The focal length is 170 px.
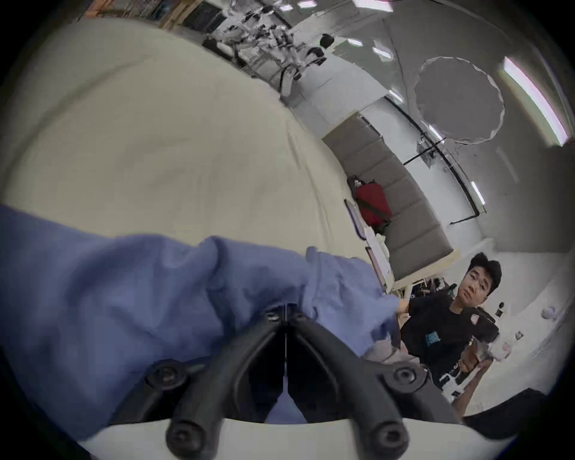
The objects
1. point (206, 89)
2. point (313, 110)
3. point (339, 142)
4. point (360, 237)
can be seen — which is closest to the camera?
point (206, 89)

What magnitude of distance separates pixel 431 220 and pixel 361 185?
41.6 cm

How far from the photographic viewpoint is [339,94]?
218.3 centimetres

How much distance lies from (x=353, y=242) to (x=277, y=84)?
2627 mm

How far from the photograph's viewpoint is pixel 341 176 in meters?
0.782

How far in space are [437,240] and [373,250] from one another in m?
0.435

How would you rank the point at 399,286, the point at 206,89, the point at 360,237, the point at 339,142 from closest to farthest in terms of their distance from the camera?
the point at 206,89 < the point at 360,237 < the point at 399,286 < the point at 339,142

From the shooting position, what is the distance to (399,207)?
2.517ft

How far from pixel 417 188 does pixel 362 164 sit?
362mm

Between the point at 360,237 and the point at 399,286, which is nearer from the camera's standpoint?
the point at 360,237

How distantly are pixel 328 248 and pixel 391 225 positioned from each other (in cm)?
68.2

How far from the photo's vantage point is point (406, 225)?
0.735 m

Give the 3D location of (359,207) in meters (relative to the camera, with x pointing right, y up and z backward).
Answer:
(0.353, 0.110, -0.780)

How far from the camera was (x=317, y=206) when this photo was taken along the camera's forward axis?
344 mm

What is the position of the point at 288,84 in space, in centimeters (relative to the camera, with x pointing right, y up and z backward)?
(1.3, 211.5, -185.8)

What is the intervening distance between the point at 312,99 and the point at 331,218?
3161 mm

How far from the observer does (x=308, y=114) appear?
2565 mm

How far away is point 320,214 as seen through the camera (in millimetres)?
334

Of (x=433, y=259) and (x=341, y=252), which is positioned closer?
(x=341, y=252)

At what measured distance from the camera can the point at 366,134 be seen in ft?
3.026

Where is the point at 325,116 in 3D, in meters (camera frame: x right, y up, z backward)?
(0.633, 1.918, -2.399)

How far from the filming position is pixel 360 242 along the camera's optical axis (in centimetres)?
48.9
